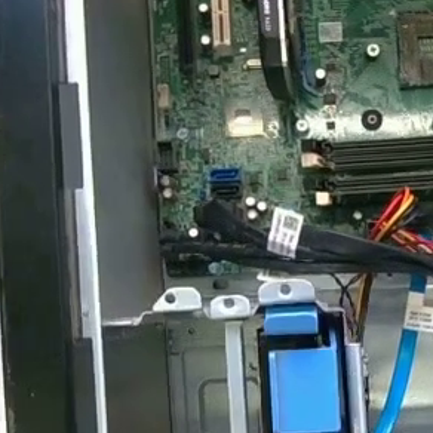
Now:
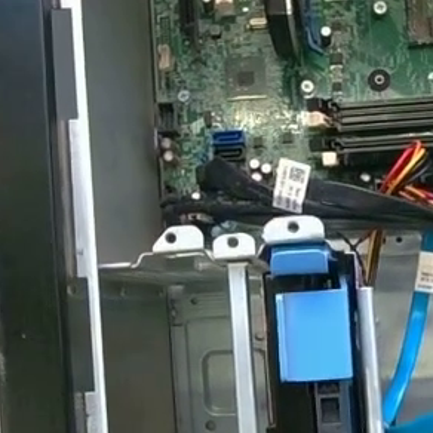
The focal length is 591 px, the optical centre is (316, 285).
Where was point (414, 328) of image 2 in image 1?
[402, 367]
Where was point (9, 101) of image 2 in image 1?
[19, 173]
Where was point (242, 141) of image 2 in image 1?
[238, 179]
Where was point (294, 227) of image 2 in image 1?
[286, 289]
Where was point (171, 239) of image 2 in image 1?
[170, 299]
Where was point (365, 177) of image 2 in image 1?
[357, 215]
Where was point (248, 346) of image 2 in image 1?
[242, 399]
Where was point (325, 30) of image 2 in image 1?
[319, 72]
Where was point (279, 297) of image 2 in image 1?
[272, 354]
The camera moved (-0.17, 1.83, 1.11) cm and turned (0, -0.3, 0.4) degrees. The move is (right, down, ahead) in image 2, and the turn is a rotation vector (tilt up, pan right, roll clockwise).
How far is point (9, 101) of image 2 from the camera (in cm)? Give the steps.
Match in image 1: (19, 173)
Lens distortion: small
With the camera's turn undone = (19, 173) rotated by (0, 0.3, -0.4) degrees = (22, 175)
Parallax in y = 175 - 101 = 74 px
Pixels from centre = 175 - 285 = -110 px
Depth = (focal length * move down - pixels from centre * move ahead) / parallax = (591 * 1.83 - (-110) * 1.11) / 74 = (1081.53 - (-122.1)) / 74 = 1203.63 / 74 = 16.3 cm
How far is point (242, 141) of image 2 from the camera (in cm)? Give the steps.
Match in image 1: (238, 179)
Lens distortion: small
With the camera's turn undone = (238, 179) rotated by (0, 0.3, -0.4) degrees = (240, 180)
Parallax in y = 180 - 141 = 39 px
Pixels from centre = 180 - 285 = -105 px
Depth = (focal length * move down - pixels from centre * move ahead) / parallax = (591 * 1.83 - (-105) * 1.11) / 39 = (1081.53 - (-116.55)) / 39 = 1198.08 / 39 = 30.7 cm
